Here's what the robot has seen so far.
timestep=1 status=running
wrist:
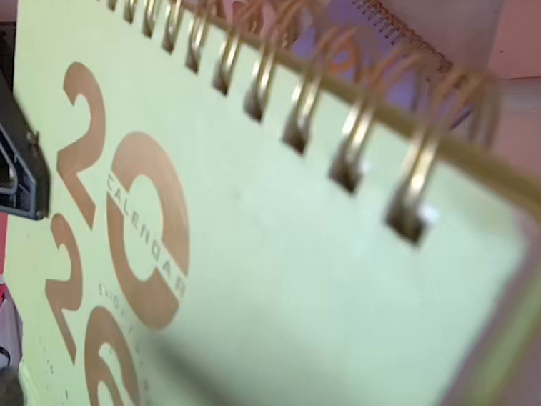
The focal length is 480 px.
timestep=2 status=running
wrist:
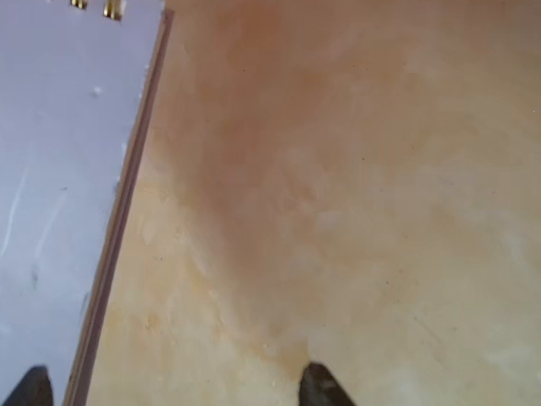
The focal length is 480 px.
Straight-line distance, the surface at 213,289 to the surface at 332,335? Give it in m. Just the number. 0.078
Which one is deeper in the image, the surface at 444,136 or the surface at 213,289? surface at 213,289
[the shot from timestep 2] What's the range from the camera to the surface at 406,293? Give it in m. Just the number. 0.218
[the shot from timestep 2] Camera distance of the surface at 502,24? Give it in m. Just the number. 0.202
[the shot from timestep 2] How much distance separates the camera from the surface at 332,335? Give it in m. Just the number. 0.237
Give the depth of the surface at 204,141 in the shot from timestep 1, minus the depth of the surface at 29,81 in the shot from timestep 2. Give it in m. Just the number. -0.047
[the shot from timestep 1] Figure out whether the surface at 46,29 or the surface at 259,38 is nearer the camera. surface at 259,38
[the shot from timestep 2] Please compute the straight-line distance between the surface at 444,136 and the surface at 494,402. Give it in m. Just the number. 0.090
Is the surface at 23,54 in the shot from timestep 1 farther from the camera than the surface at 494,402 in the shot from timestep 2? no
